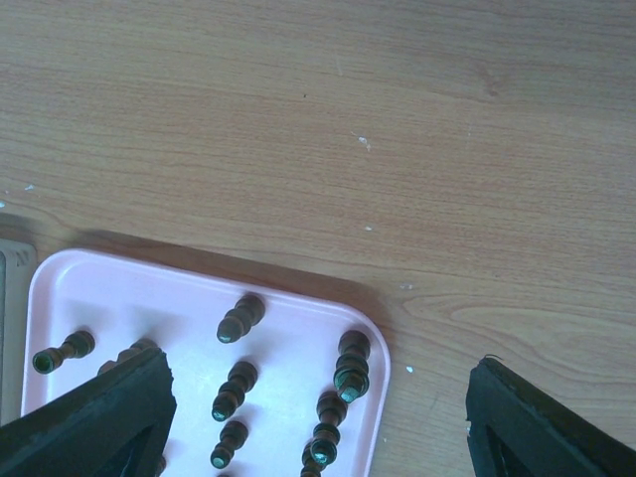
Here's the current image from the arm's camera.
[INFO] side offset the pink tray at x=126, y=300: Left 12.1 cm
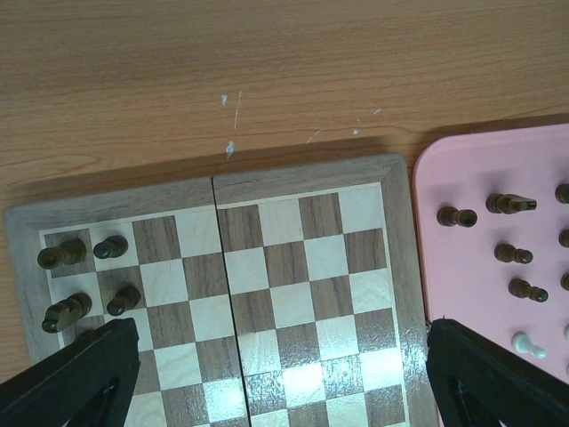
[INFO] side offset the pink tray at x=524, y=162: Right 20.5 cm
